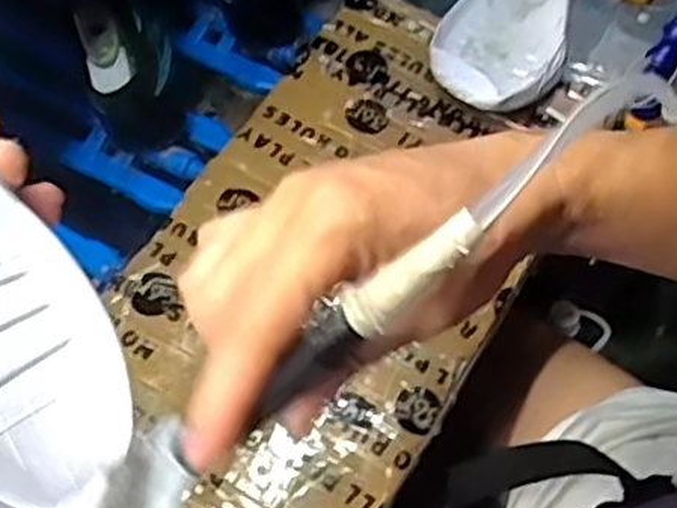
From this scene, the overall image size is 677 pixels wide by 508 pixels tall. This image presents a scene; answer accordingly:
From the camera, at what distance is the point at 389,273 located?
25.5cm

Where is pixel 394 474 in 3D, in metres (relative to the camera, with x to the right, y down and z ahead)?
(0.037, 0.141, 0.545)

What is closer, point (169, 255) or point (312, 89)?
point (169, 255)

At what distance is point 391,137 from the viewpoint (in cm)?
67.1

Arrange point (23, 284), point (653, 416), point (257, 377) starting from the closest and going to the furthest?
point (257, 377) → point (23, 284) → point (653, 416)

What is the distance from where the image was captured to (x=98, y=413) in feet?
1.051

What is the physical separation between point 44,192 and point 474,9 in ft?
1.565

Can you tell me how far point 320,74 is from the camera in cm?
70.0

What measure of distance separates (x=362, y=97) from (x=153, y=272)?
21.2cm

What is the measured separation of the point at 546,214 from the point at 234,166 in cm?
38.6

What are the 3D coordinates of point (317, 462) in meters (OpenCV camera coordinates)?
(-0.012, 0.133, 0.550)

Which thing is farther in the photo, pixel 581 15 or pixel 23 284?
pixel 581 15

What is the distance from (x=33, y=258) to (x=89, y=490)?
0.084 meters

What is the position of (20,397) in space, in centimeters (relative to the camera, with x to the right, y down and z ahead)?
(-10.7, 4.9, 30.3)

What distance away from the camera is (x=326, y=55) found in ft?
2.329

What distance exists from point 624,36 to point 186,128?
371 millimetres

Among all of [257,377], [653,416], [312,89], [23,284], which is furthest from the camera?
[312,89]

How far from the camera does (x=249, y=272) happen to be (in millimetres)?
279

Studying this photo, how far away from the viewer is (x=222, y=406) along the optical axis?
0.891 feet

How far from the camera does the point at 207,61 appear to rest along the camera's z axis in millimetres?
772

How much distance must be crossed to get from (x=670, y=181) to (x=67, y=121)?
62.4 cm

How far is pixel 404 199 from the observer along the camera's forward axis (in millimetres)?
278

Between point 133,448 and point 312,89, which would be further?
point 312,89
